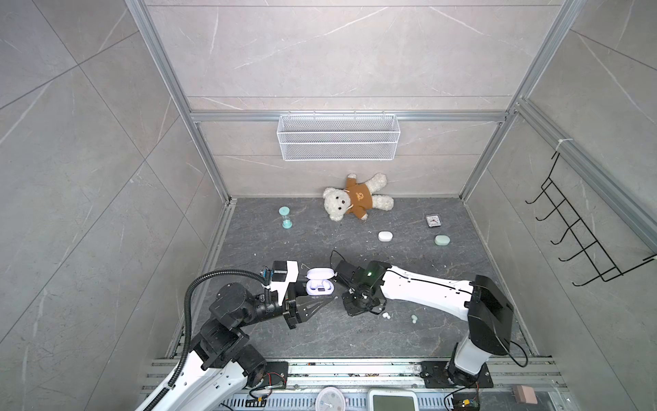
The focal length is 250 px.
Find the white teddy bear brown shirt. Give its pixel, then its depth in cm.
(357, 198), 112.6 cm
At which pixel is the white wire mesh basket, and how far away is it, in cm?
(369, 138), 90.9 cm
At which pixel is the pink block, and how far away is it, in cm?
(525, 394), 69.9 cm
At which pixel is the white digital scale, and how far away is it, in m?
(389, 399), 0.676 m
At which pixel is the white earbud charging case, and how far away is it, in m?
(383, 236), 1.064 m
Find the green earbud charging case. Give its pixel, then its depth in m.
(440, 239), 1.056 m
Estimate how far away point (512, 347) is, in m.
0.809
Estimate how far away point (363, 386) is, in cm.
74.6
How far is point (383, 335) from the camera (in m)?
0.826
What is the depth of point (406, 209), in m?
1.190
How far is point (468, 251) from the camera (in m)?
1.043
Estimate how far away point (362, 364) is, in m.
0.783
